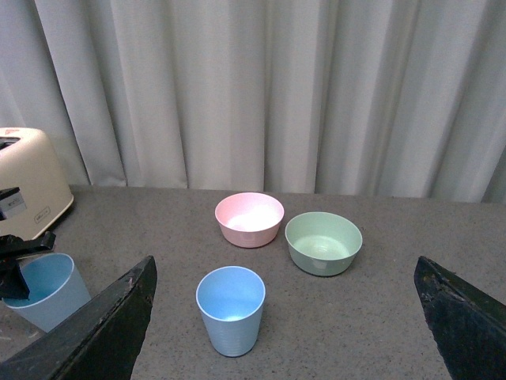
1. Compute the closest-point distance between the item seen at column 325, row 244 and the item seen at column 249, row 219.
About 0.4in
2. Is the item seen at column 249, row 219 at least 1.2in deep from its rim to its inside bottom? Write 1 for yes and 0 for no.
1
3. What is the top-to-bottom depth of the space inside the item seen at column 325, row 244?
About 1.7in
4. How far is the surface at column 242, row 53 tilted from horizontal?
About 88°
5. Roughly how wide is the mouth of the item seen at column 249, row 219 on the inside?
About 4.4in
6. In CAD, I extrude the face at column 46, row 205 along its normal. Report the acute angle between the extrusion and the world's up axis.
About 85°
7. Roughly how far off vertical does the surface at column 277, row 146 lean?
About 1°
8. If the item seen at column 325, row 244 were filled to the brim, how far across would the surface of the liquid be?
About 4.4in
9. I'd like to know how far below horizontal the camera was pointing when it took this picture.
About 30°
